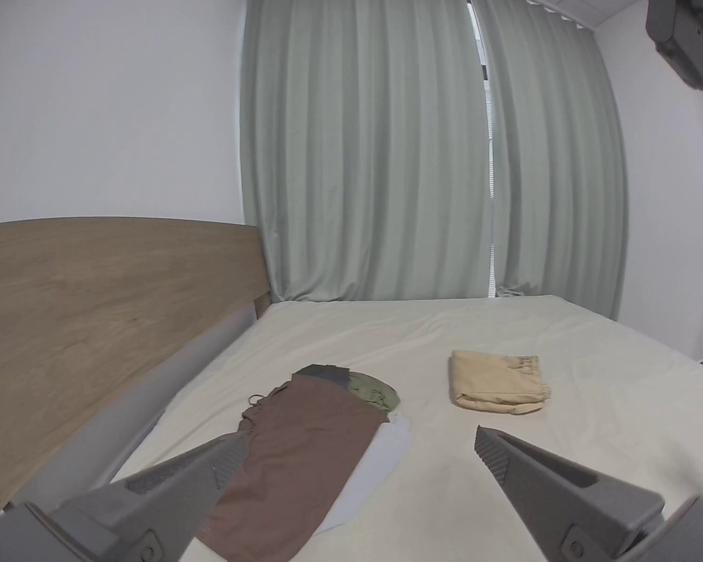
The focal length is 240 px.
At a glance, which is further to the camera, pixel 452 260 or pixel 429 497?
pixel 452 260

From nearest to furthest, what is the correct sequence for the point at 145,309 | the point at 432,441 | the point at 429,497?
the point at 429,497 < the point at 432,441 < the point at 145,309

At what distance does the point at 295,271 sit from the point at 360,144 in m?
0.828

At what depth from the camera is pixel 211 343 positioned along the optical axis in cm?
81.0

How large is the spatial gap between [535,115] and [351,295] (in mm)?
1744

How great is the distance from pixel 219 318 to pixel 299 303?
593 mm

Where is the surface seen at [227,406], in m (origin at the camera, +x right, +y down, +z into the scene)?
(-0.294, 0.287, 0.485)

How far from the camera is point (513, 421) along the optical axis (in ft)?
1.343

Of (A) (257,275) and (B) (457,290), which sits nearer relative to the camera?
(A) (257,275)

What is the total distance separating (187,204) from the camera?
0.820 meters

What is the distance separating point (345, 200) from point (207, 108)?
872 millimetres

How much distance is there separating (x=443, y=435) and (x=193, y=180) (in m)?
1.189

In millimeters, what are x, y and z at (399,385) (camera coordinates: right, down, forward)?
(126, 271, 592)

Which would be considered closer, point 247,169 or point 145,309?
point 145,309

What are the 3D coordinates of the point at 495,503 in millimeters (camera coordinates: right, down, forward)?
(221, 330, 239)

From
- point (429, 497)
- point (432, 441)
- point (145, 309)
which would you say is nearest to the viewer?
point (429, 497)

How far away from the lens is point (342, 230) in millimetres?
1444

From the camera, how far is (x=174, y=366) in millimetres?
592

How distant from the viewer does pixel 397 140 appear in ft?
4.329

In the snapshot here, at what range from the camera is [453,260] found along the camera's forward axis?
1469 mm

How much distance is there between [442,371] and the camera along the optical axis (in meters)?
0.642

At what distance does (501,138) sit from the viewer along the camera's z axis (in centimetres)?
128.8

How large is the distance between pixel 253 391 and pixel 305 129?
4.543 ft
